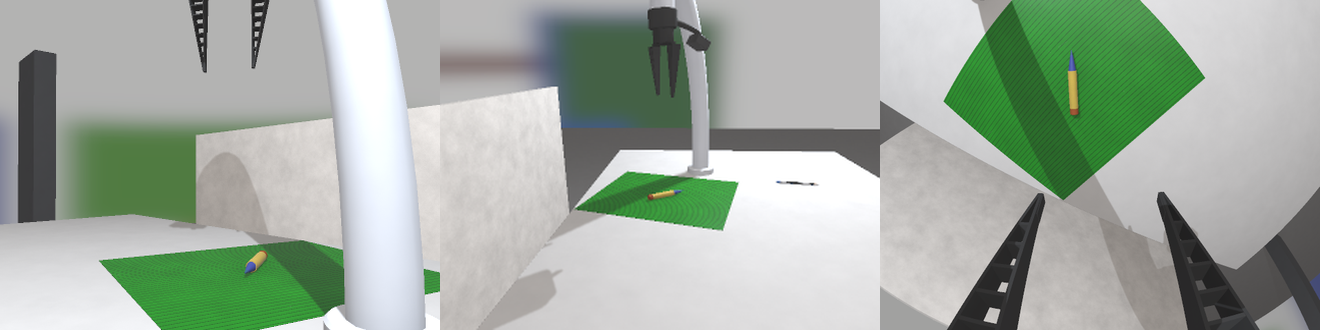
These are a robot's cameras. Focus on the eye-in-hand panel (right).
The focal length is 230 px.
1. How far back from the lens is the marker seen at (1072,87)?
36.8 cm
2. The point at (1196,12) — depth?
31.2 cm
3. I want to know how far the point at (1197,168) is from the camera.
46.8 cm
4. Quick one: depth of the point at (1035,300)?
52.8 cm
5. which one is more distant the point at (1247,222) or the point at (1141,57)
the point at (1247,222)
